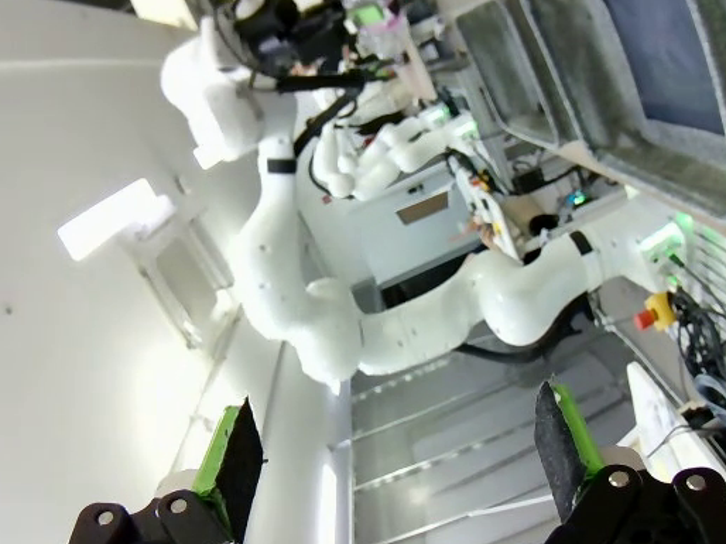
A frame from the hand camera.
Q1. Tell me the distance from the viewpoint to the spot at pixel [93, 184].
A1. Approximately 2.47 m.

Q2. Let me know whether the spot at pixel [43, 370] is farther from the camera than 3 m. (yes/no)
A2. no

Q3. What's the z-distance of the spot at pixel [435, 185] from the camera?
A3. The camera is 3.09 m from the spot at pixel [435, 185].

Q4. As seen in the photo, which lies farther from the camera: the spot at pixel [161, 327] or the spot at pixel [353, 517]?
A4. The spot at pixel [353, 517] sits farther back.

